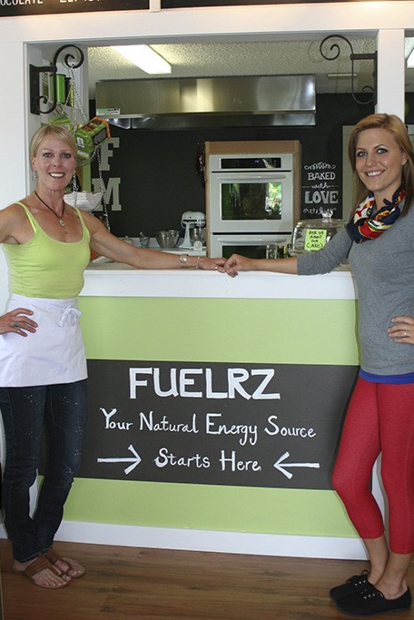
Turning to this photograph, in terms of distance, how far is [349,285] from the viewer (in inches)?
112

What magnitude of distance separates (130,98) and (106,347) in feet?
14.9

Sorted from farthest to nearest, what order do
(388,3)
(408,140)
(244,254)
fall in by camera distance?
(244,254) → (388,3) → (408,140)

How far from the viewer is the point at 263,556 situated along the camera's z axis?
298 centimetres

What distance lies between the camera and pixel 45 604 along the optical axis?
2659mm

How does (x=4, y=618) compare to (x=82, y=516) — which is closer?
(x=4, y=618)

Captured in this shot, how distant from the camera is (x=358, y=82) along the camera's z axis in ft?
23.0

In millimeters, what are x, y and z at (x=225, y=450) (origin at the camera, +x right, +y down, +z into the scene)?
(76, 568, 2996)

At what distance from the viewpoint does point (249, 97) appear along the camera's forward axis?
6843 mm

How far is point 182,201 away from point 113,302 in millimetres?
5106

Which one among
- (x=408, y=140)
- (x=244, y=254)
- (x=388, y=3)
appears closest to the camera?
(x=408, y=140)

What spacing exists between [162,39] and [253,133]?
4.68 m

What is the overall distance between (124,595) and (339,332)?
1.26 meters

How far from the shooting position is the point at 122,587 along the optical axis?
9.05 ft

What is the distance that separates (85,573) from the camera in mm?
2874

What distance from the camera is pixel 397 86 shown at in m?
2.87

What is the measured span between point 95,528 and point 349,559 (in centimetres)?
104

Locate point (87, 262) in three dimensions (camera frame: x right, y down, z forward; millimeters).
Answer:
(-428, -170, 2646)

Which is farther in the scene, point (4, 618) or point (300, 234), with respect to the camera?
point (300, 234)

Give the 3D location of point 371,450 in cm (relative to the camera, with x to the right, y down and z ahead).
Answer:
(55, 47, 246)

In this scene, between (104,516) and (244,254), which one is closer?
(104,516)

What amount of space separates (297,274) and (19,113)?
4.49 ft

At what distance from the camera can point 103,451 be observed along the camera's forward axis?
121 inches
